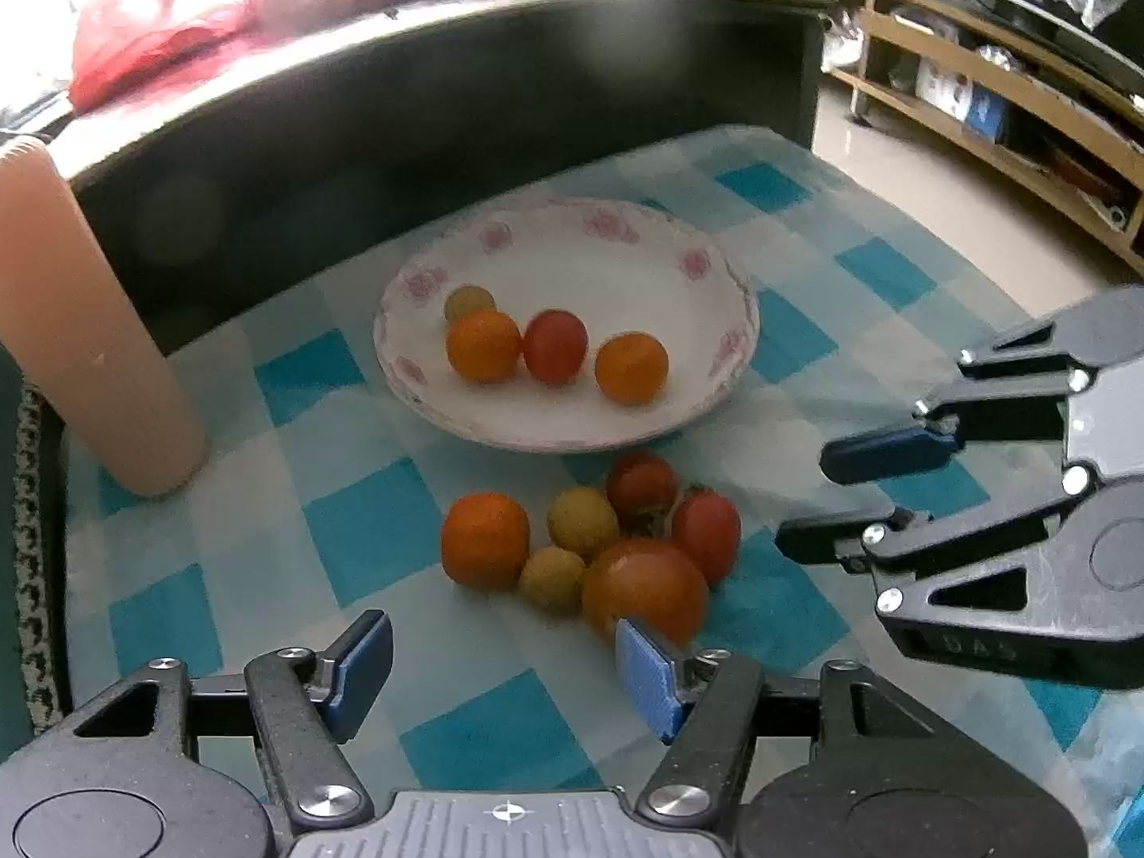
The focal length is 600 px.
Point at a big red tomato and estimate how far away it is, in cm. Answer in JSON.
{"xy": [645, 592], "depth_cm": 18.1}
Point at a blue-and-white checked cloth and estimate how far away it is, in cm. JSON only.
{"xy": [367, 533], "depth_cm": 24.6}
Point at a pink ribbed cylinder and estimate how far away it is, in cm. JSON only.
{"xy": [66, 319], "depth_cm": 17.9}
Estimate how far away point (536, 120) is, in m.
0.330
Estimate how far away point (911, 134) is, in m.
0.991
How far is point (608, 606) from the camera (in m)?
0.183
